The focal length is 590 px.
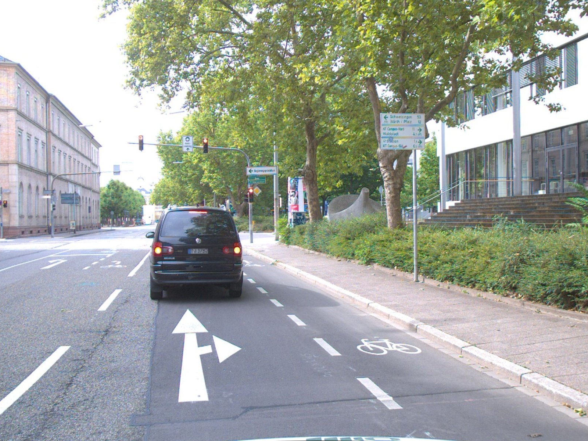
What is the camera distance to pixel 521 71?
41.0ft

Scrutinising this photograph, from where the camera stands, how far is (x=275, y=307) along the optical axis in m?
10.4

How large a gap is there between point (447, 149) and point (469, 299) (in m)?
31.7

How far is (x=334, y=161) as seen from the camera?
91.1 feet

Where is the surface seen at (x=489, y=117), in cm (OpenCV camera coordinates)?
(1162, -587, 3477)

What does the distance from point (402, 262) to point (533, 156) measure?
24.1m

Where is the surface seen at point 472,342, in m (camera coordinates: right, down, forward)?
(2.11, 1.38, 6.97)

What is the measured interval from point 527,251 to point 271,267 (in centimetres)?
1038

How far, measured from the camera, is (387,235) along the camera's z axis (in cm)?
1612

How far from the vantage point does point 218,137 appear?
5649cm

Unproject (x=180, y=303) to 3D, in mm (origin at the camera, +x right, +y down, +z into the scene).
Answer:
(-2081, 1454, 11040)

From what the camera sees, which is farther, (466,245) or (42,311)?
(466,245)

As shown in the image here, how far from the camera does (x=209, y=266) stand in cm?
1086

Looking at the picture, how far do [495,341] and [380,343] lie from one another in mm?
1396

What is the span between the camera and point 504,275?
9988mm

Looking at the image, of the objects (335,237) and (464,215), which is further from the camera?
(464,215)

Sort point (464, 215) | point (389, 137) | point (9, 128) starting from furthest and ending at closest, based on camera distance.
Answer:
point (9, 128) → point (464, 215) → point (389, 137)

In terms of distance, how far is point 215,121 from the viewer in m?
58.8

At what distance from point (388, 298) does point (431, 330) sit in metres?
2.94

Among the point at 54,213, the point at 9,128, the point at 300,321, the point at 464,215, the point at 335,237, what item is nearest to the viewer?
the point at 300,321

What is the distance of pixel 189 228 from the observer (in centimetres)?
1085

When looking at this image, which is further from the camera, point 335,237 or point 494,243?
point 335,237

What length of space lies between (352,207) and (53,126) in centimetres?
5068
